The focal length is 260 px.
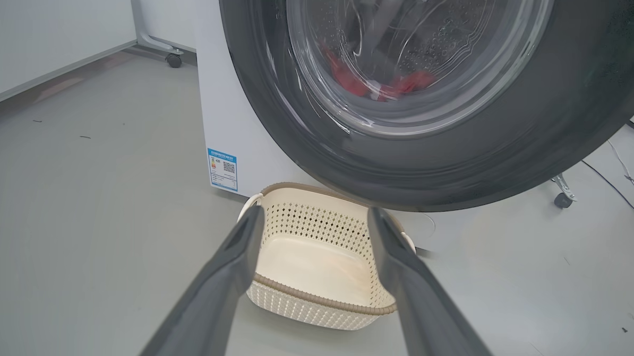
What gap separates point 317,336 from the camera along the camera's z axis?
45.0 cm

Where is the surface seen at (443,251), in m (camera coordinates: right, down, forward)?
(0.334, 0.196, 0.668)

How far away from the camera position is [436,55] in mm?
407

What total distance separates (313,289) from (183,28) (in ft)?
3.556

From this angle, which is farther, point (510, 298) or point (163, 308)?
point (510, 298)

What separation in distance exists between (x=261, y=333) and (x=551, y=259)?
2.830ft

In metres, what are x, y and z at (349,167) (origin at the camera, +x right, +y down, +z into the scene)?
(0.053, -0.016, 0.428)

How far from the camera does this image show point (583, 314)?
608 millimetres

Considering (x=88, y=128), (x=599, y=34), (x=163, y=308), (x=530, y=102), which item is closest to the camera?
(x=599, y=34)

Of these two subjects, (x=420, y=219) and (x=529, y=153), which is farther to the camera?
(x=420, y=219)

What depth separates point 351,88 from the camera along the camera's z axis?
463 mm

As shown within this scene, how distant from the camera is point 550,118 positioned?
290 millimetres

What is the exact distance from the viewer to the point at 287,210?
55.2 cm

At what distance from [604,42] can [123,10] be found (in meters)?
1.325

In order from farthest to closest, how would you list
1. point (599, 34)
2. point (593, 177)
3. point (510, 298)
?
point (593, 177), point (510, 298), point (599, 34)

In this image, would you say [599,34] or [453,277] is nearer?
[599,34]

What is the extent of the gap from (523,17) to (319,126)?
0.998ft

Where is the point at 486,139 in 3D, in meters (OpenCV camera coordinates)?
(0.248, -0.057, 0.374)

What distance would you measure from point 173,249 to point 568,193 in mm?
1339

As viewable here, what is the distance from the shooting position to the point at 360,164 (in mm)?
433

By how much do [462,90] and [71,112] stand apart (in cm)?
104.1

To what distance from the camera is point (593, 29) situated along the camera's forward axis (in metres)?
0.274

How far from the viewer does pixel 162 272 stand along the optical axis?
18.82 inches
